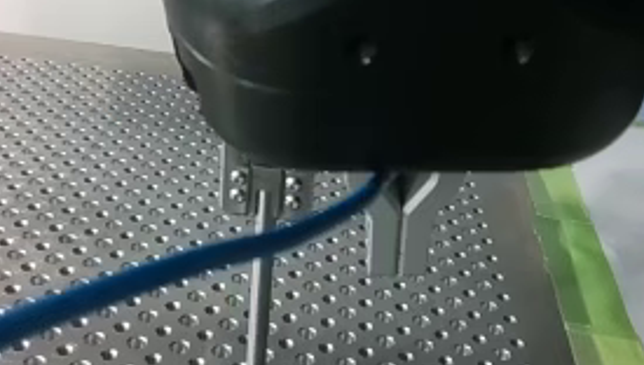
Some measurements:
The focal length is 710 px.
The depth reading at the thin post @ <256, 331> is 27.7 cm.
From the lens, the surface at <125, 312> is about 35.6 cm away.
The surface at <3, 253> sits 39.0 cm from the camera.
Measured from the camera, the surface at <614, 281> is 43.0 cm away.
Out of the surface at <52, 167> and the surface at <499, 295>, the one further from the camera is the surface at <52, 167>.
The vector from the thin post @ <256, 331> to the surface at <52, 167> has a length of 26.5 cm.
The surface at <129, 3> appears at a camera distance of 114.8 cm.
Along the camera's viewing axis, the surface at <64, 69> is 63.9 cm out.
